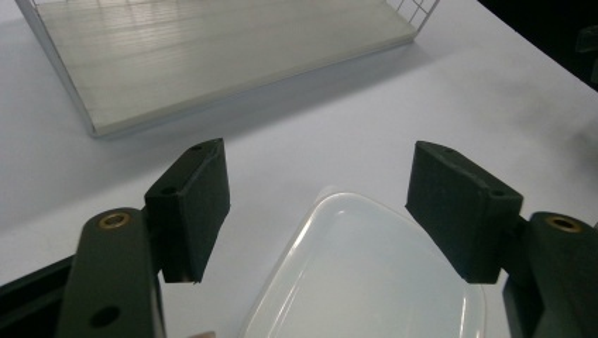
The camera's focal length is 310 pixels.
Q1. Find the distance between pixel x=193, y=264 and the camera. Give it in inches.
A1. 3.1 in

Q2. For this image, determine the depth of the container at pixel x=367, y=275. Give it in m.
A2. 0.225 m

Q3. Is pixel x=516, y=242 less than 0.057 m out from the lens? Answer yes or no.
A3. No

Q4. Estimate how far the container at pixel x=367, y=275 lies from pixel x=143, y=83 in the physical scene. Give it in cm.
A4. 23.6 cm

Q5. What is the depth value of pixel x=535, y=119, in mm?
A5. 391 mm

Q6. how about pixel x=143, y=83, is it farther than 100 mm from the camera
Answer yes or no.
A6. Yes

